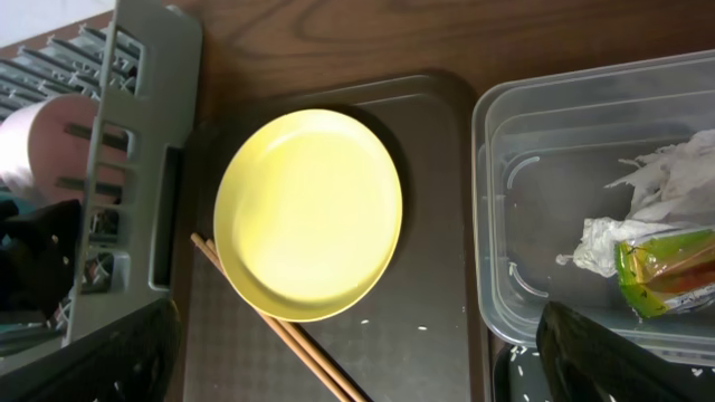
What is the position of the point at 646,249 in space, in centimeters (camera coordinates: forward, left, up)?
(21.5, -17.5, -3.0)

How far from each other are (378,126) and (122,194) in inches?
9.72

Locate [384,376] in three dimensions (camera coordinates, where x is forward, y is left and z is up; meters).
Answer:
(0.284, -0.024, -0.140)

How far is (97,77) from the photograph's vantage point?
16.99 inches

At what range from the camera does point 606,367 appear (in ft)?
0.229

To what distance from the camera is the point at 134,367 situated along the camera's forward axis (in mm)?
78

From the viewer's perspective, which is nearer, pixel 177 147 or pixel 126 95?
pixel 126 95

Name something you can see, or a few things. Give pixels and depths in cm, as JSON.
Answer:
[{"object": "yellow plate", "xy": [307, 212], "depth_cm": 33.2}, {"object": "tub", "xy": [525, 257], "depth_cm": 26.0}, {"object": "brown tray", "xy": [435, 278], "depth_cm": 28.2}, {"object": "chopsticks", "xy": [298, 346], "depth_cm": 31.5}, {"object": "napkin", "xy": [659, 178], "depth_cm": 22.3}, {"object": "snack wrapper", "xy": [661, 274], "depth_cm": 21.0}]

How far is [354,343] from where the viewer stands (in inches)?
11.72

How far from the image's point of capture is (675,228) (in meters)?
0.209

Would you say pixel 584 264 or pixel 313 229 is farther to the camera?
pixel 313 229

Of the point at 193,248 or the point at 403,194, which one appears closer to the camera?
the point at 403,194

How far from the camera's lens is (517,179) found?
0.885 ft

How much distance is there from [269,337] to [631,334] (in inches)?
10.73

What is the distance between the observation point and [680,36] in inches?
9.86

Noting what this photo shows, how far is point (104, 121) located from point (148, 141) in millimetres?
43

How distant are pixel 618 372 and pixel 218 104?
0.414m

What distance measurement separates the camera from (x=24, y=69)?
0.438 m
